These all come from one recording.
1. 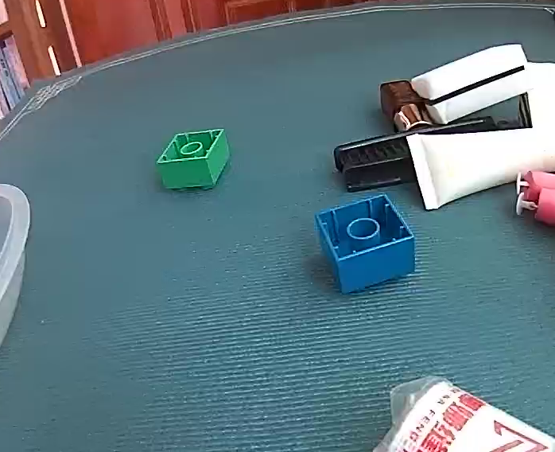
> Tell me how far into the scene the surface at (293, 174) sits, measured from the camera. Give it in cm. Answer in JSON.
{"result_cm": 27.3}
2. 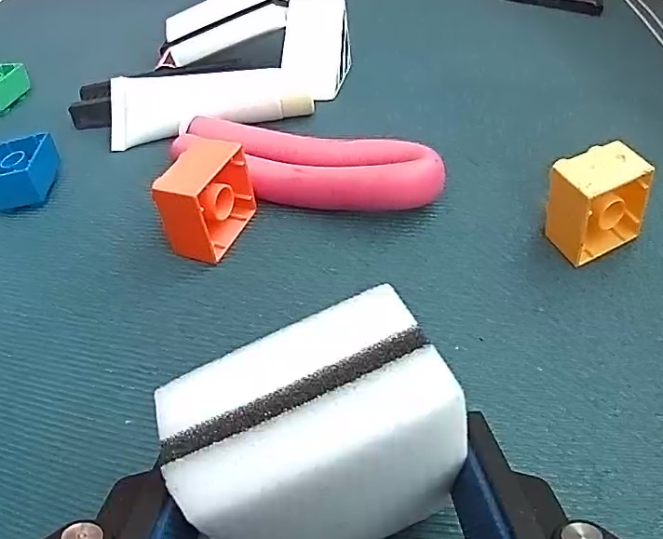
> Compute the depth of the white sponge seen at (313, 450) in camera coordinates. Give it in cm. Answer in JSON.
{"result_cm": 8.4}
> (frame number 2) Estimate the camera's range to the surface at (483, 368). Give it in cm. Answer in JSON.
{"result_cm": 16.1}
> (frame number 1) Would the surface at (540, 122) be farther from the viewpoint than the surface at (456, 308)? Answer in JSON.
{"result": true}
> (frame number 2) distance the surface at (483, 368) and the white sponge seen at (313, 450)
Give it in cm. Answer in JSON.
{"result_cm": 9.0}
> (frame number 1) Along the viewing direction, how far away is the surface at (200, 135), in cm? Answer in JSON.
{"result_cm": 28.9}
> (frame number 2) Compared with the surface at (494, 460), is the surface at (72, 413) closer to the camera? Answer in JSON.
{"result": false}
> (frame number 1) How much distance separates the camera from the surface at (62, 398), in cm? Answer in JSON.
{"result_cm": 18.5}
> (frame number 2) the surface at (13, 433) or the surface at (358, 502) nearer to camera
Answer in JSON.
{"result": "surface at (358, 502)"}
